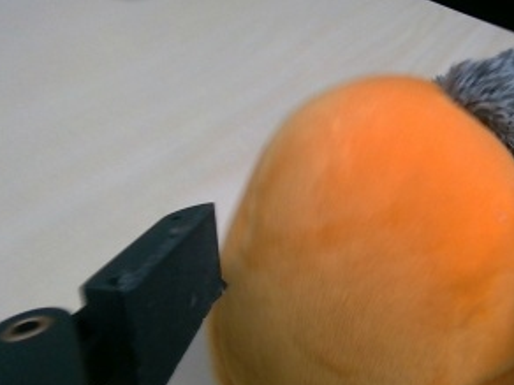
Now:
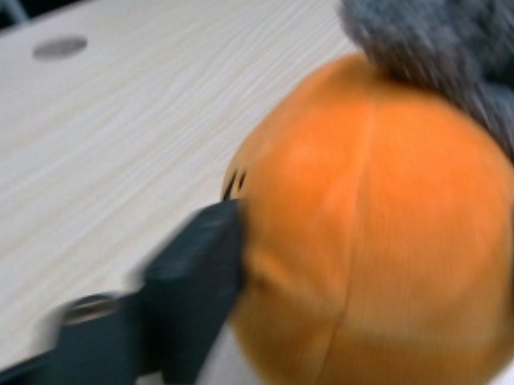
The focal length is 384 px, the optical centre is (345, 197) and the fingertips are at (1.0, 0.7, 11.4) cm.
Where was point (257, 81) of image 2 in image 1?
[324, 56]
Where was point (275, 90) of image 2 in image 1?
[341, 68]
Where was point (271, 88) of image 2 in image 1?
[337, 66]
